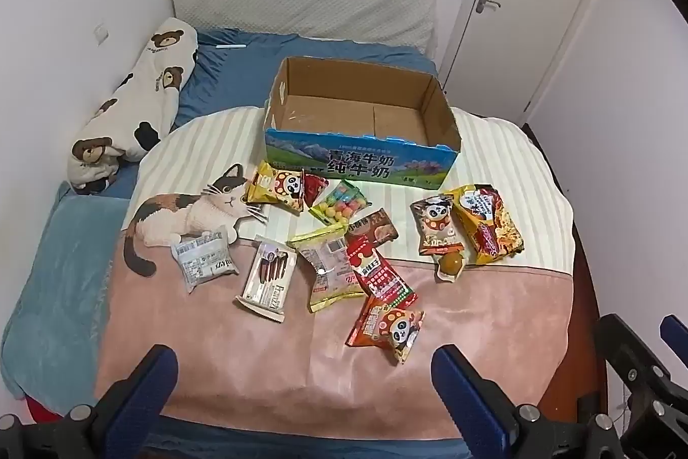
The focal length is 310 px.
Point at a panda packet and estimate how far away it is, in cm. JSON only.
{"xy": [274, 185], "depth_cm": 47.8}
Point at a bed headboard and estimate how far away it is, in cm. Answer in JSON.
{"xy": [313, 2], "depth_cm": 123.9}
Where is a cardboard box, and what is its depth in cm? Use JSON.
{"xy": [338, 119], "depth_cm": 57.6}
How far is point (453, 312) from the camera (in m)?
0.416
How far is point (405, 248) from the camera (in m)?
0.465
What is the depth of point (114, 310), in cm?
42.0
